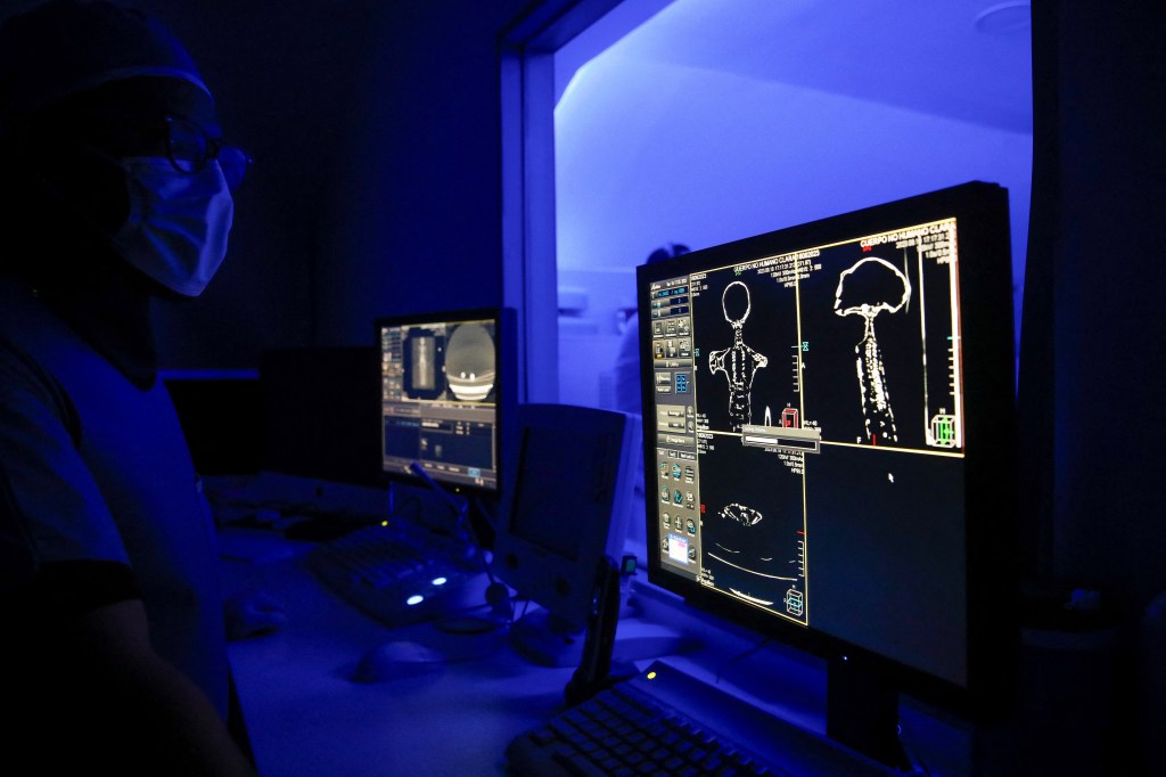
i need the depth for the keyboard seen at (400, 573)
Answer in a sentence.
Seen from the camera, the keyboard seen at (400, 573) lies at a depth of 1.381 m.
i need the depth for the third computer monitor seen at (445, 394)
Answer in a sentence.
Seen from the camera, the third computer monitor seen at (445, 394) lies at a depth of 1.576 m.
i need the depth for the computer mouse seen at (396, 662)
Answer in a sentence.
Seen from the camera, the computer mouse seen at (396, 662) lies at a depth of 1.089 m.
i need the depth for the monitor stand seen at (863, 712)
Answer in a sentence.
Seen from the camera, the monitor stand seen at (863, 712) lies at a depth of 0.836 m.
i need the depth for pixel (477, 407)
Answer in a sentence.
Seen from the camera, pixel (477, 407) lies at a depth of 1.513 m.
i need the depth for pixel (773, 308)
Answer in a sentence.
Seen from the camera, pixel (773, 308) lies at a depth of 0.860 m.
